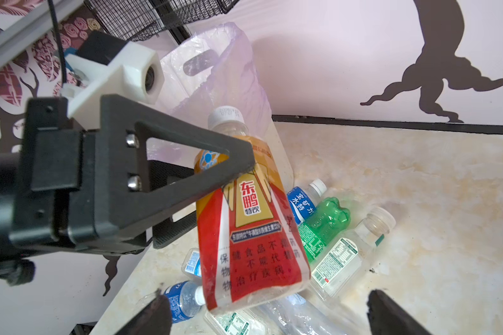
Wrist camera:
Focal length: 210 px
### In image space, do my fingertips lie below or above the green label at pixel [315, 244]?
Below.

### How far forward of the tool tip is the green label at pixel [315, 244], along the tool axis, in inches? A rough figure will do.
8 inches.

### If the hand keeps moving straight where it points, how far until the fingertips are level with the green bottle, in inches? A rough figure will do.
9 inches.

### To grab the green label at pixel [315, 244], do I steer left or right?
Right.

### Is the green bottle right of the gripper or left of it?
Right.

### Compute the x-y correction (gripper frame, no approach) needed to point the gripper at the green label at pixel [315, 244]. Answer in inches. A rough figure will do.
Right 3 inches; down 6 inches.

